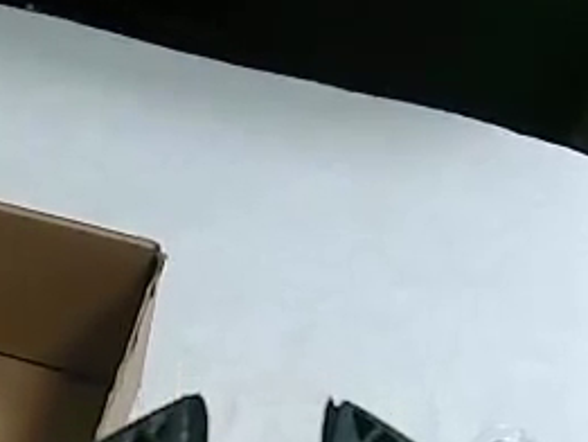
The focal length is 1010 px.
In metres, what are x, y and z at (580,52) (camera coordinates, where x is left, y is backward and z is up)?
(-0.172, -0.624, 0.101)

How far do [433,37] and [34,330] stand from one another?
1.291 feet

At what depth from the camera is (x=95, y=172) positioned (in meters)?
0.380

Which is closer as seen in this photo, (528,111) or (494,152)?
(494,152)

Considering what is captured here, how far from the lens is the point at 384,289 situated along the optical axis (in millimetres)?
362

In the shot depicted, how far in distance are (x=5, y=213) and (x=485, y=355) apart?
17.0 cm

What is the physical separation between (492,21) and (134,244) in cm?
39.6

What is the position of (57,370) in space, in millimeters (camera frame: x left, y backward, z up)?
(69, -292, -44)

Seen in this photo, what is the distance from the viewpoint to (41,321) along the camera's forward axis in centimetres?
28.1

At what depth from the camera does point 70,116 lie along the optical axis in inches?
16.08

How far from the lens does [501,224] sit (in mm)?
413

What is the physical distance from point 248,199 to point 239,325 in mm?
72

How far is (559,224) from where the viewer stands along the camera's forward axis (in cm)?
42.2

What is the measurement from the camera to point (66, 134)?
1.303 feet

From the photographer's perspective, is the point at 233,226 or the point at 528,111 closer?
the point at 233,226

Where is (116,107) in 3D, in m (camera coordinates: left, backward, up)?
(0.074, -0.421, 0.047)

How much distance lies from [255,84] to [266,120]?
3.1 centimetres

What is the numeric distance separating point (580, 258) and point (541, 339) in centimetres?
5.9

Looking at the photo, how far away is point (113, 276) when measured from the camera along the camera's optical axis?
10.60 inches

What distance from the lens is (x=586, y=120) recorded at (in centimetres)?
66.0
